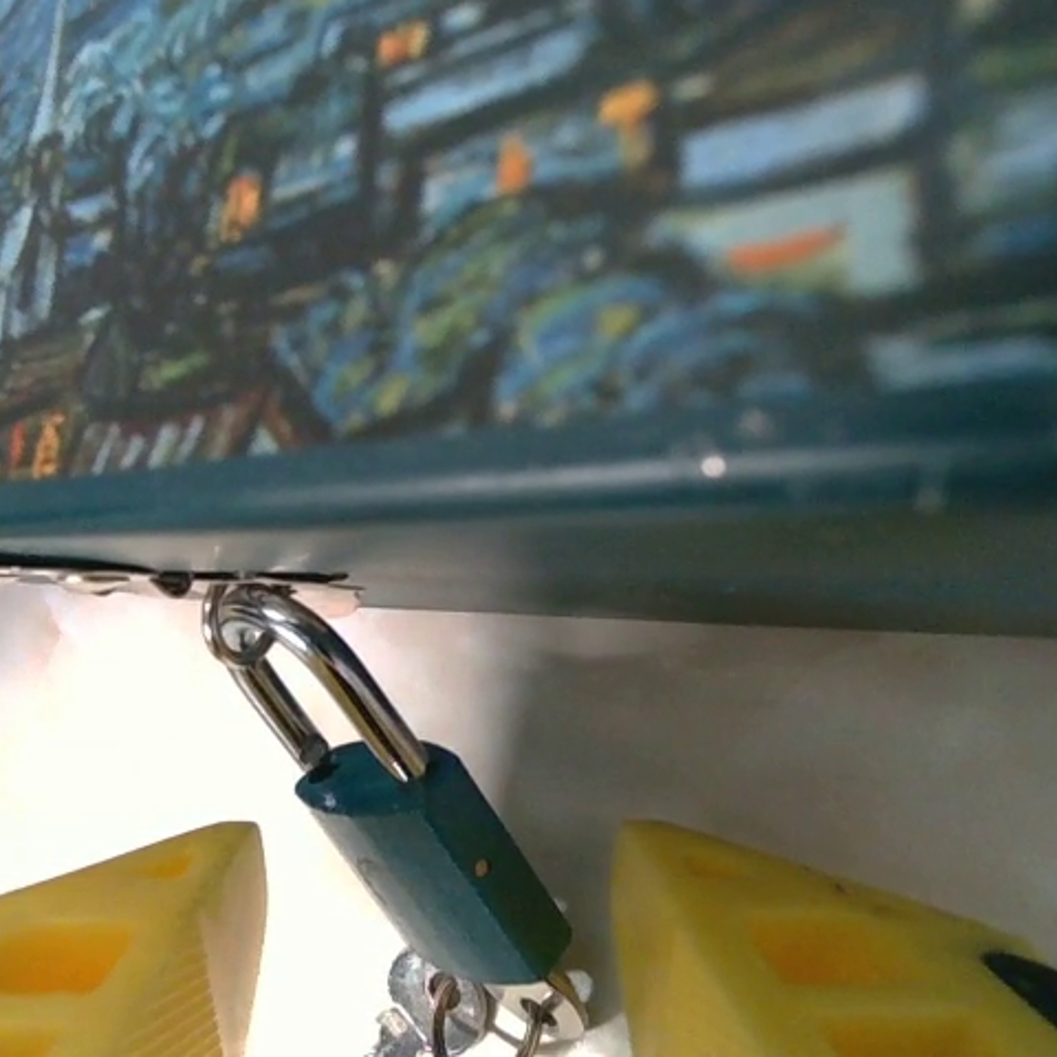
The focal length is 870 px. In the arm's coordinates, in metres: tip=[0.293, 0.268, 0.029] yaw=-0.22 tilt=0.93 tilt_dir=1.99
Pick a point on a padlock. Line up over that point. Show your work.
Padlock: pixel (426, 851)
Spot straight below the gripper: (440, 865)
Offset right in the picture: about 0.007 m
Offset up in the picture: about 0.003 m
Picture right, in the arm's axes = (cos(yaw), sin(yaw)) = (cos(-0.22), sin(-0.22)) = (0.976, -0.218)
Picture up, in the arm's axes = (-sin(yaw), cos(yaw)) = (0.218, 0.976)
Move = offset right * picture right + offset up * picture up = 0.007 * (0.976, -0.218) + 0.003 * (0.218, 0.976) = (0.007, 0.001) m
Goal = tip + move = (0.293, 0.268) + (0.007, 0.001) = (0.300, 0.269) m
Length of the move = sqrt(0.007^2 + 0.001^2) = 0.007 m
Lined up already (within 0.02 m)? 0.007 < 0.02, so yes
